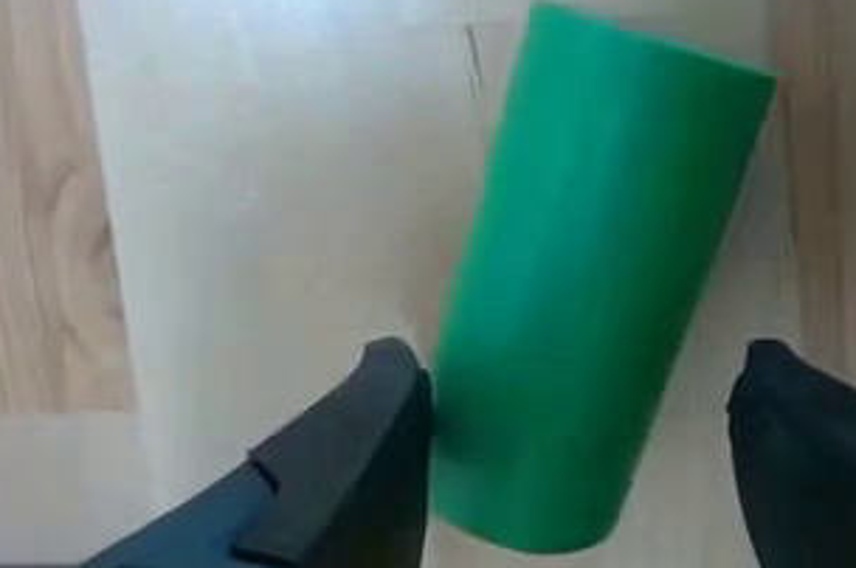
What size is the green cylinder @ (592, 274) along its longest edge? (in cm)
6.0
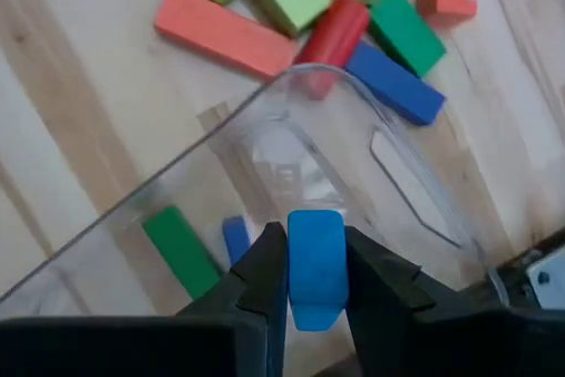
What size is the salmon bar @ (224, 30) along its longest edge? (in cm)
8.8
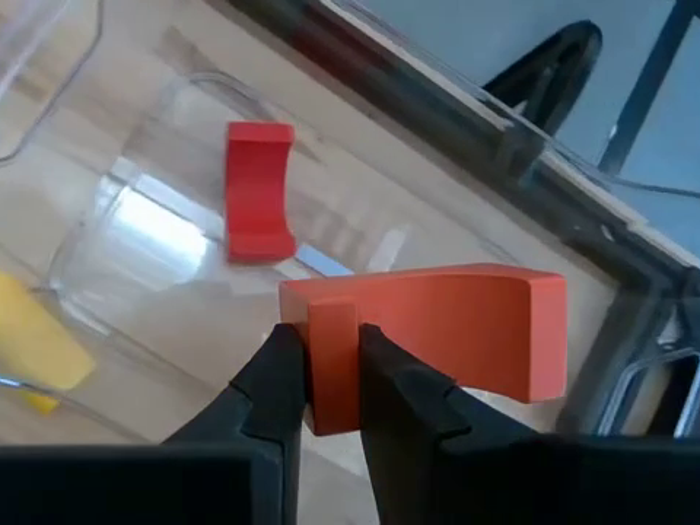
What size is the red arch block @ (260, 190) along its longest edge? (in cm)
6.6
